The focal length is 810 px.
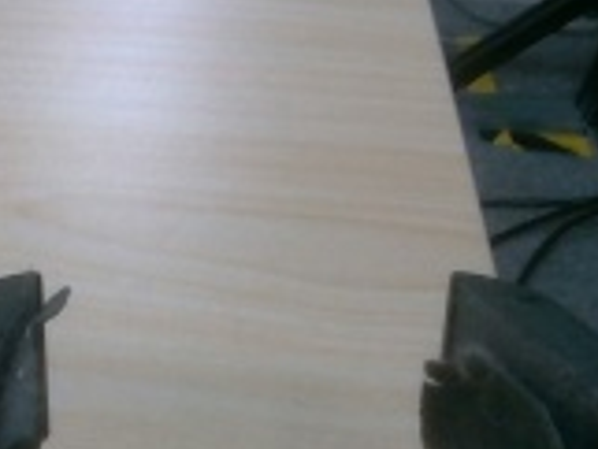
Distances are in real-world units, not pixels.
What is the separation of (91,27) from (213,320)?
5.60 inches

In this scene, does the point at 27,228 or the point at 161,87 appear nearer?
the point at 27,228

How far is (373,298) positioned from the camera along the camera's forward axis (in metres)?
0.211

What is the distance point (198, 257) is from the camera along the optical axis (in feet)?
0.702

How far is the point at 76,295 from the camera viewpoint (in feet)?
0.656

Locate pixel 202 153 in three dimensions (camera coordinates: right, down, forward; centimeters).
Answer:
(-3.0, -2.1, 24.5)

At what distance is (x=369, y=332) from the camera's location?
8.00 inches

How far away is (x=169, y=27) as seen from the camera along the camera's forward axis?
29.4 centimetres

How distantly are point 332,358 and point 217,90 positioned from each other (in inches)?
4.39

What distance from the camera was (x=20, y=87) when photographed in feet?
0.854

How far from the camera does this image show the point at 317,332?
201 millimetres

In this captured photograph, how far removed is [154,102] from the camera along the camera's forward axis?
26.2cm

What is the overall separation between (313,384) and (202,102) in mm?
113

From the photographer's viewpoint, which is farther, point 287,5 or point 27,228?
point 287,5

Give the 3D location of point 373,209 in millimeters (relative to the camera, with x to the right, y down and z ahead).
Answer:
(20, -4, 236)

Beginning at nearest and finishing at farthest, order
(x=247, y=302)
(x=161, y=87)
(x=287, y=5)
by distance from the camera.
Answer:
(x=247, y=302)
(x=161, y=87)
(x=287, y=5)

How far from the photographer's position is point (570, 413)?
3.08 inches

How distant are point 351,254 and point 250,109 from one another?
6.8 centimetres

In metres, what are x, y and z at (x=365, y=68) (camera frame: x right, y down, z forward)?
(0.021, -0.053, 0.287)

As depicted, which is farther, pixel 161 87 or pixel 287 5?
pixel 287 5

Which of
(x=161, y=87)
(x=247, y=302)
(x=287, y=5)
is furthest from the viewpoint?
(x=287, y=5)

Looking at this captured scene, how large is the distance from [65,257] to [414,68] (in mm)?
143

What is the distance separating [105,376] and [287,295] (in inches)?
2.04
